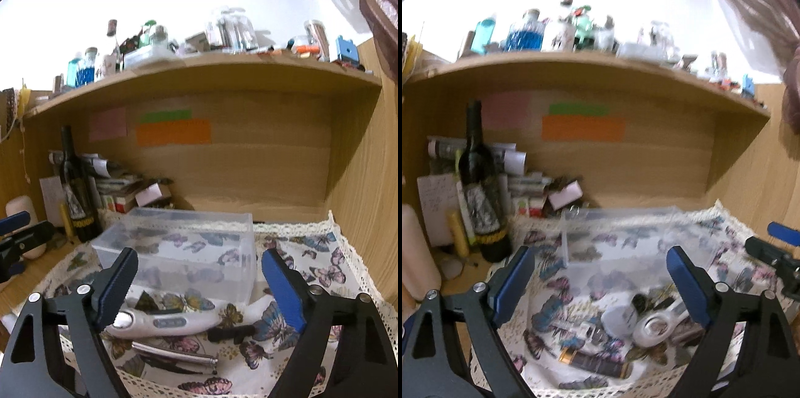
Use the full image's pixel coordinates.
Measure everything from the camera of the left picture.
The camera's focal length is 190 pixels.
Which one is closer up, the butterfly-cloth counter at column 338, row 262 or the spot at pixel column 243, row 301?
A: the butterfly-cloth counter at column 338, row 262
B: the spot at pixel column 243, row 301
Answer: B: the spot at pixel column 243, row 301
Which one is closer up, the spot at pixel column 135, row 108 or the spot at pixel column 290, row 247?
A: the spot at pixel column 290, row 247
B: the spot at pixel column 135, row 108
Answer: A: the spot at pixel column 290, row 247
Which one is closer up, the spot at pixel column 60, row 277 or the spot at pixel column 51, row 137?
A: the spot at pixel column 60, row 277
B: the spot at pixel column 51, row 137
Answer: A: the spot at pixel column 60, row 277
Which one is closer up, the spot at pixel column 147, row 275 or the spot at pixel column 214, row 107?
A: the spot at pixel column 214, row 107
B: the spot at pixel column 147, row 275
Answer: B: the spot at pixel column 147, row 275
